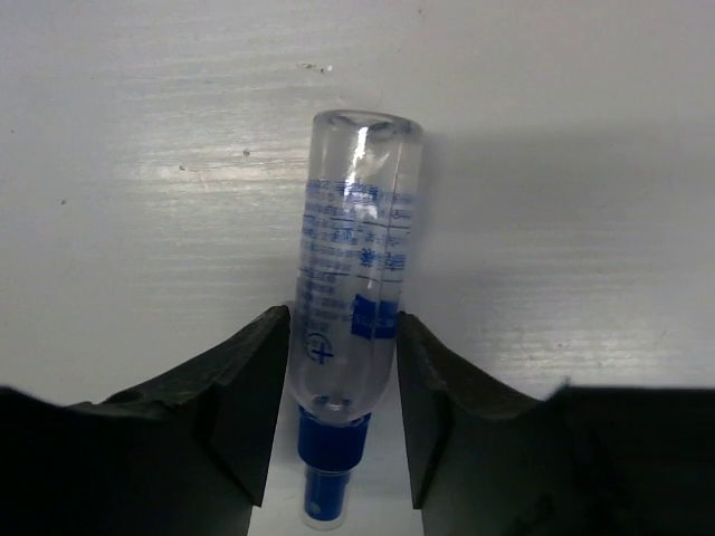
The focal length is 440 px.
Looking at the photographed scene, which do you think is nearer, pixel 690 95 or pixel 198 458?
pixel 198 458

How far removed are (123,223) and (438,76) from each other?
11.4 centimetres

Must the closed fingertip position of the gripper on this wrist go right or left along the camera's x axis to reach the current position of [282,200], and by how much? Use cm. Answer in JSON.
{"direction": "left", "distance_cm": 1.9}

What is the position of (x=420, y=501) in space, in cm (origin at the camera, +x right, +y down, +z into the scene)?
(1.4, 5.2, 9.8)

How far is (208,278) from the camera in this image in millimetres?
149

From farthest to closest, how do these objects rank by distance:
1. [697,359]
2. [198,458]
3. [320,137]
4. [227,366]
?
[697,359] → [320,137] → [227,366] → [198,458]

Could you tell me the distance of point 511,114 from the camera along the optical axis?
139 mm

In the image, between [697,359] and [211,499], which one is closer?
[211,499]

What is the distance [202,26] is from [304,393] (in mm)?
123

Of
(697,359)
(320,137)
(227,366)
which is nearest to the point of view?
(227,366)

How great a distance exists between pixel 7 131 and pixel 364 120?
11.6cm

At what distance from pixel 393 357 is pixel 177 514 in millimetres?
94

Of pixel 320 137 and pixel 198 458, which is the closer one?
pixel 198 458

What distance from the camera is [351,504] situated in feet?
0.54

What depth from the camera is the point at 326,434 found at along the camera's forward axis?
151 millimetres

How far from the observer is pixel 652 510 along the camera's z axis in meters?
0.03

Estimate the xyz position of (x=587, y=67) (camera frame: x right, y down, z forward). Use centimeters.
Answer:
(7.2, -6.4, 13.6)

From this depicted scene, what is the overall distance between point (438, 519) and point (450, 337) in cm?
7.5

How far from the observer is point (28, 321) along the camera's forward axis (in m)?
0.15

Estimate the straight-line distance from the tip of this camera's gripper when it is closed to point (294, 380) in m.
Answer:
0.03

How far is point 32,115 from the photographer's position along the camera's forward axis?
14.0 cm

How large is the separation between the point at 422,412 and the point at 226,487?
4.3 cm

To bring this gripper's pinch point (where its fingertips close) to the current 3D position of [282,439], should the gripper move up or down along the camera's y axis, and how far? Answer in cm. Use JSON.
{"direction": "down", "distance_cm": 4.5}

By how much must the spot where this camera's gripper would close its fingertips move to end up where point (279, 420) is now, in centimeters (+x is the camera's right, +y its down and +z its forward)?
(-2.2, 3.7, 0.9)

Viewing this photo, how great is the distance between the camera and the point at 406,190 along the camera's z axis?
0.14 metres

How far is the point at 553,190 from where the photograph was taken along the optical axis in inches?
5.65

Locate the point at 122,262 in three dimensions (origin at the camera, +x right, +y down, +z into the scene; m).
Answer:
(-0.080, -0.003, 0.148)
